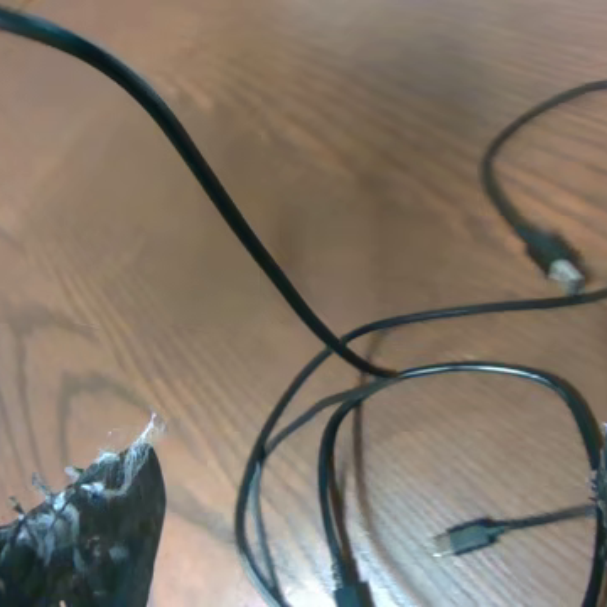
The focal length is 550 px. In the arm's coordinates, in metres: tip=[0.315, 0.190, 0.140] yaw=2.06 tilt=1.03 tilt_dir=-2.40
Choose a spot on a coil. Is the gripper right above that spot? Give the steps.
Coil: pixel (378, 489)
Spot straight below the gripper: (512, 575)
Gap right in the image ≈ -0.055 m
Gap up in the image ≈ 0.037 m
Image right, in the arm's axes = (cos(yaw), sin(yaw)) = (cos(2.06), sin(2.06)) = (-0.470, 0.883)
Image up, in the arm's axes = (-sin(yaw), cos(yaw)) = (-0.883, -0.470)
Move = gap right × image right + gap up × image up = -0.055 × (-0.470, 0.883) + 0.037 × (-0.883, -0.470) = (-0.007, -0.066) m
New position = tip + move = (0.315, 0.190) + (-0.007, -0.066) = (0.308, 0.124) m
Distance to move = √((-0.007)² + (-0.066)²) = 0.066 m
Lined up (within 0.02 m)? 0.066 ≥ 0.02, so no
